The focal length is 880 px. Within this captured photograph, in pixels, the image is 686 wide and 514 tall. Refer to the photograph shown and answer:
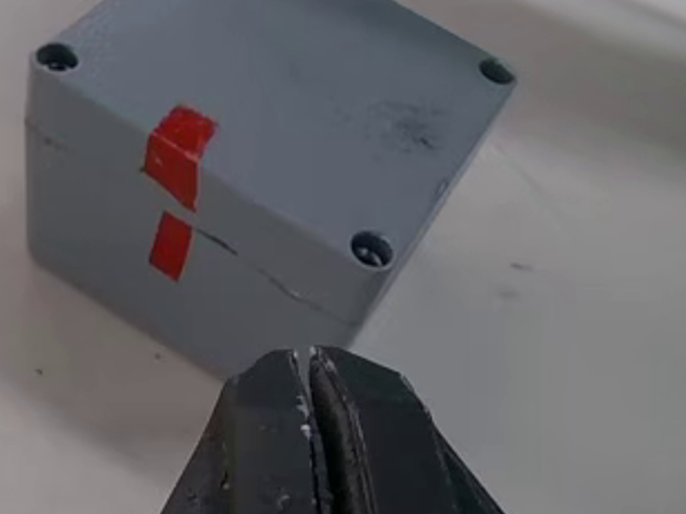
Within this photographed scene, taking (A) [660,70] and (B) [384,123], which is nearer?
(B) [384,123]

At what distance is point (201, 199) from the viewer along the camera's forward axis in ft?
0.51

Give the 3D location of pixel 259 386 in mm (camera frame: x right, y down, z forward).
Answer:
(-8, 12, 82)

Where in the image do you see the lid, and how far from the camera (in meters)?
(275, 76), 0.170 meters

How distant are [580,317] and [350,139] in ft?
0.33

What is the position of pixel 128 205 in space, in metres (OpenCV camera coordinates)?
(-0.041, -0.010, 0.164)

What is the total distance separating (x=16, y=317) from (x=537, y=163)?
0.16 m

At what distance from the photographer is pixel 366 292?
0.503 feet

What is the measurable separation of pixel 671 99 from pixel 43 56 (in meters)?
0.23

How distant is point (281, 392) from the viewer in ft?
0.26

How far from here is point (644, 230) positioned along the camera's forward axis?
0.874ft

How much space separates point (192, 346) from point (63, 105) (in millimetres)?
58

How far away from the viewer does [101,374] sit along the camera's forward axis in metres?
0.18

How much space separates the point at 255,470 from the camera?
0.07 m

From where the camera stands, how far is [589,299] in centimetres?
24.2

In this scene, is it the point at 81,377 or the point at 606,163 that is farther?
the point at 606,163

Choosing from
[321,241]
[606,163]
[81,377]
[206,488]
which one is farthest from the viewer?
[606,163]

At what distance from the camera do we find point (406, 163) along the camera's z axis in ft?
0.55
